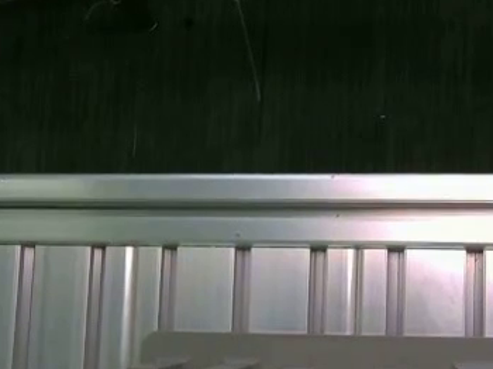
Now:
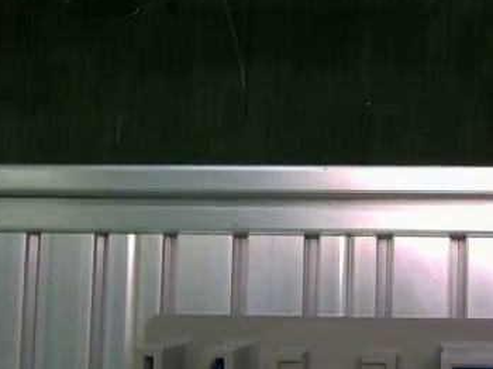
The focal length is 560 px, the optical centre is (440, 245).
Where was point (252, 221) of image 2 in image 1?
[256, 233]
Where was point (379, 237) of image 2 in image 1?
[390, 250]
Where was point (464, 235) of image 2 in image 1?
[481, 248]
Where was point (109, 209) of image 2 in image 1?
[107, 220]
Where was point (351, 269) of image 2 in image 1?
[360, 284]
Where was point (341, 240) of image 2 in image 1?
[350, 253]
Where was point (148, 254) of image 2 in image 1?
[146, 267]
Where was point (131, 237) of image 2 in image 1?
[129, 250]
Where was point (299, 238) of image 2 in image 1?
[305, 251]
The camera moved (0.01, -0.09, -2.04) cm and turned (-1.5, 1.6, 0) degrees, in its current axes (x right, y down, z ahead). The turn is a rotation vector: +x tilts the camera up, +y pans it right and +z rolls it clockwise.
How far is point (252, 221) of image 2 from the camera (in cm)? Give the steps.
Same point in image 1: (256, 233)
Lens distortion: small
With the camera's turn undone = (256, 233) rotated by (1.5, -1.6, 0) degrees = (238, 218)
Parallax in x = 238 − 252 = -14 px
Pixels from centre = 238 − 440 = -202 px
Depth = (focal length × move right − pixels from centre × move ahead) ÷ parallax = (560 × 0.01 − (-202) × (-2.04)) ÷ (-14) = (5.6 − 412.08) ÷ (-14) = -406.48 ÷ (-14) = 29.0 cm
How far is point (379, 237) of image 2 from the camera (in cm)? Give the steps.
Same point in image 1: (390, 250)
Lens distortion: small
With the camera's turn undone = (390, 250) rotated by (1.5, -1.6, 0) degrees = (374, 235)
Parallax in x = 374 − 379 = -5 px, too small to triangulate
Estimated depth ≈ 29.5 cm
